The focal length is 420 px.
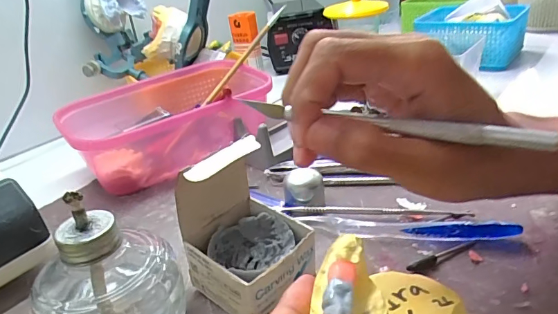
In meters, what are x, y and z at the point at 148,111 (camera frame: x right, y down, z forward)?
(-0.141, -0.049, 0.449)

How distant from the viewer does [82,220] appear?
0.20m

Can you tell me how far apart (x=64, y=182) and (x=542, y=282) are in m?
0.42

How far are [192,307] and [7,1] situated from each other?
1.323ft

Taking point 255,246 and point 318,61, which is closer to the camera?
point 318,61

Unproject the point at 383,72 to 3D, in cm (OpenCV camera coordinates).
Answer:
(4.4, -3.6, 17.7)

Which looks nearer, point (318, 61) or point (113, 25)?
point (318, 61)

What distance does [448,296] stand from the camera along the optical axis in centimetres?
19.0

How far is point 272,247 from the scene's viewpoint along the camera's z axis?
0.813 ft

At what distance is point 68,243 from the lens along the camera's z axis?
199 mm

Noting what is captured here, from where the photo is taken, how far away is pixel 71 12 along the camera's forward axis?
486mm

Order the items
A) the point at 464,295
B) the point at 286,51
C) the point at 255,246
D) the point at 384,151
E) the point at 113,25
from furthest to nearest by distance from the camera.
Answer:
the point at 286,51, the point at 113,25, the point at 255,246, the point at 464,295, the point at 384,151

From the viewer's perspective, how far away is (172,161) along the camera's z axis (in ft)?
1.29

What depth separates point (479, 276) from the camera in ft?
0.78

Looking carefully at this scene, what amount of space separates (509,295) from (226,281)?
0.15m

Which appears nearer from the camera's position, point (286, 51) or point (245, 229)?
point (245, 229)

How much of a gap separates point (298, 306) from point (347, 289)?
23mm

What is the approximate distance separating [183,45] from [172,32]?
0.061 feet

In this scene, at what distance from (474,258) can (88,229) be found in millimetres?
217

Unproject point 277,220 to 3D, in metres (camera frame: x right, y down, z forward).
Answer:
(-0.001, 0.039, 0.252)

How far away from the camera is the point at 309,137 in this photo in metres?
0.18

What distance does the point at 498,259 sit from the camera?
247 mm

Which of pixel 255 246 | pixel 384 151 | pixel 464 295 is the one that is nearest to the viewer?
pixel 384 151
